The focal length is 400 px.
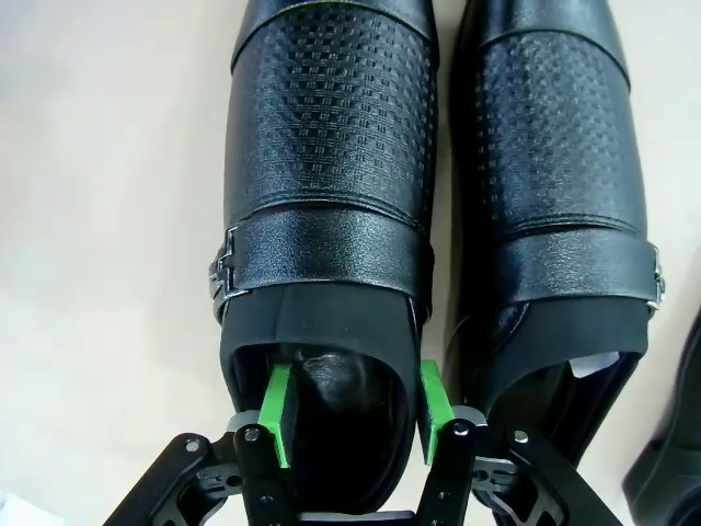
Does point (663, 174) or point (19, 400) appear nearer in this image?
point (663, 174)

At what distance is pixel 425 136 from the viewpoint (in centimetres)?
13.2

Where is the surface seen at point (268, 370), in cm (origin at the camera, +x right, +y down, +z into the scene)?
(-2.9, 3.5, 13.7)

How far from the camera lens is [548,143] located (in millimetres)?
118

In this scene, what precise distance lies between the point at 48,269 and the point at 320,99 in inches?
8.73

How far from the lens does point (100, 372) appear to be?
0.243 m

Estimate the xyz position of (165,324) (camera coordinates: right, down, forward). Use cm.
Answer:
(-11.2, 3.2, 22.3)

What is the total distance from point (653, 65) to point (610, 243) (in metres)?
0.140

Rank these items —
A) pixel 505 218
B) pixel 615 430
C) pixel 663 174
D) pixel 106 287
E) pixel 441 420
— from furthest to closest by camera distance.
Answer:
pixel 615 430, pixel 106 287, pixel 663 174, pixel 505 218, pixel 441 420

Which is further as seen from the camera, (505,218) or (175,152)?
(175,152)

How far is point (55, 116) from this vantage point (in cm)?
17.3

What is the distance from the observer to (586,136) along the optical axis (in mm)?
114

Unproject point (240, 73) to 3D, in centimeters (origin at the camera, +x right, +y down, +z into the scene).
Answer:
(-4.1, -7.3, 13.1)

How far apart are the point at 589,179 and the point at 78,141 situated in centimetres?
24.7

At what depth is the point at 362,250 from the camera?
0.364 feet

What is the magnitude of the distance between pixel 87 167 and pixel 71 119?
0.030 metres

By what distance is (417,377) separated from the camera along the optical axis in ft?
0.381

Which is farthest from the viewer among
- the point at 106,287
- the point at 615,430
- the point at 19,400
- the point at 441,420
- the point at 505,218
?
the point at 19,400

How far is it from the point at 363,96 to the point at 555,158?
6.6 centimetres

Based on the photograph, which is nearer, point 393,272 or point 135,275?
point 393,272

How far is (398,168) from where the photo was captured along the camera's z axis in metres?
0.121

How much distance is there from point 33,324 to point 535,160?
332 mm

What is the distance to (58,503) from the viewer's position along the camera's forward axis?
0.345 meters
